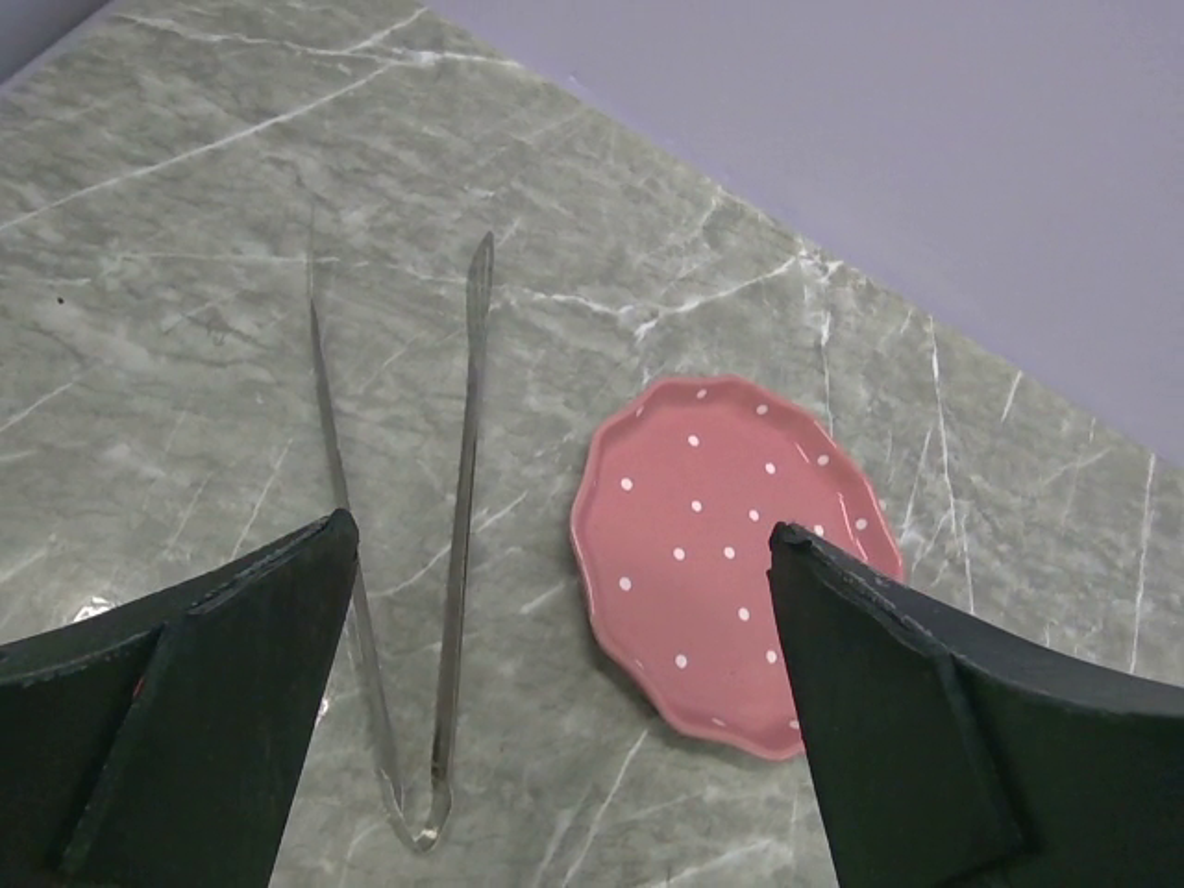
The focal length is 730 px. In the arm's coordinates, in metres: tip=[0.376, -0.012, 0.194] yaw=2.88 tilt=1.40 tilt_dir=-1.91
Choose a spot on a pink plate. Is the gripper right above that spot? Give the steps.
Pink plate: at (709, 461)
Spot straight below the gripper: (393, 682)
Gap right in the image ~ 0.148 m
Gap up in the image ~ 0.127 m
Image right, in the arm's axes = (cos(yaw), sin(yaw)) = (cos(2.88), sin(2.88)) = (-0.966, 0.259)
Image up, in the arm's axes = (-sin(yaw), cos(yaw)) = (-0.259, -0.966)
Move = gap right * image right + gap up * image up = 0.148 * (-0.966, 0.259) + 0.127 * (-0.259, -0.966) = (-0.176, -0.084) m
Target = tip + move = (0.376, -0.012) + (-0.176, -0.084) = (0.200, -0.096) m
Distance to move = sqrt((-0.176)**2 + (-0.084)**2) = 0.195 m
Lined up (within 0.02 m)? 0.195 >= 0.02, so no
